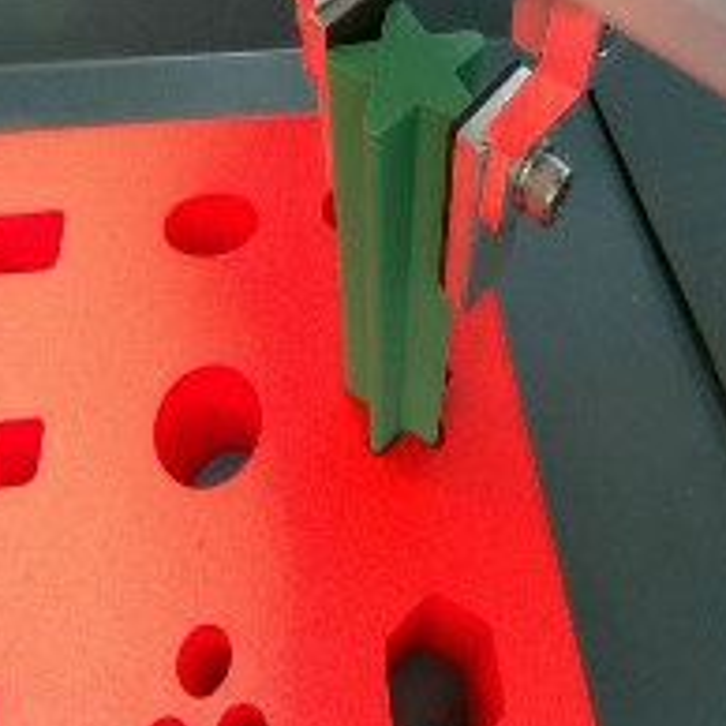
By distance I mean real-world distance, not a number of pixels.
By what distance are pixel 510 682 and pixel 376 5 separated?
0.138 metres

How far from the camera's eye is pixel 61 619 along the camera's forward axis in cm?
16.8

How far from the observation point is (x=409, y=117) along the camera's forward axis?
0.387ft

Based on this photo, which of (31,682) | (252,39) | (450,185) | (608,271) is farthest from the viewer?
(252,39)

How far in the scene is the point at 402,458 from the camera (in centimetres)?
19.2

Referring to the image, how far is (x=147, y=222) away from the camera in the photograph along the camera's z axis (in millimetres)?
231

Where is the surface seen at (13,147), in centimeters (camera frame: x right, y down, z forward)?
(-14.7, -6.8, 24.6)

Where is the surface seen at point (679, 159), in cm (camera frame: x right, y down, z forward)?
(16.4, -8.0, 29.4)

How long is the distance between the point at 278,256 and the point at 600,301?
0.163 meters

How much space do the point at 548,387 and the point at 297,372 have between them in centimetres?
12.3

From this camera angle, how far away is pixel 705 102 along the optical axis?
0.947ft

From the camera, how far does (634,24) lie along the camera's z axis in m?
0.071

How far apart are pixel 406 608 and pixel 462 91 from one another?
110 millimetres

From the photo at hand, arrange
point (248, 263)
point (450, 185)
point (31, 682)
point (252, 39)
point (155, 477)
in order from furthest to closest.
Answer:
point (252, 39) > point (248, 263) > point (155, 477) > point (31, 682) > point (450, 185)

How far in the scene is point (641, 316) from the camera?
0.929ft

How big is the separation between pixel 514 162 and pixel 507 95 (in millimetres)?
12

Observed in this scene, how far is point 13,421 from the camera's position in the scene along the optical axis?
19.4cm

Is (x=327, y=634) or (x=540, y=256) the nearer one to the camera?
(x=327, y=634)

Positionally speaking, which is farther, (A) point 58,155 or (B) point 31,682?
(A) point 58,155

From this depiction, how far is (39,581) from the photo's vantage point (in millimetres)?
172

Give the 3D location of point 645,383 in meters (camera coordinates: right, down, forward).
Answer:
(0.131, 0.007, 0.267)

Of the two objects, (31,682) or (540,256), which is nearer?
(31,682)

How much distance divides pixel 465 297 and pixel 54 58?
316mm
